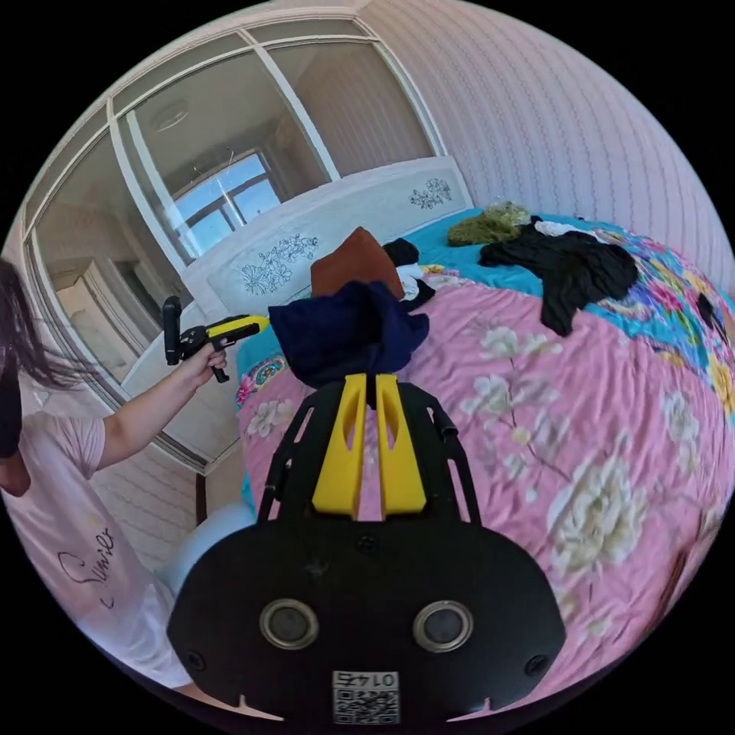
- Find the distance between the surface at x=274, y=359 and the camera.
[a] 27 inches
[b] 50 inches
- [a] 27 inches
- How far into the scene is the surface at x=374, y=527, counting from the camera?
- 2 inches
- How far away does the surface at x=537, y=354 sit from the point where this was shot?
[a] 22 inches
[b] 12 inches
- [b] 12 inches
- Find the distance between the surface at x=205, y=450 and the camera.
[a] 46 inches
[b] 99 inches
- [a] 46 inches
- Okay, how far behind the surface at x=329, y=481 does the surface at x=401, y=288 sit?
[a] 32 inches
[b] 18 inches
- [b] 18 inches
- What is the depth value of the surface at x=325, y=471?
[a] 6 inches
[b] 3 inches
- [b] 3 inches
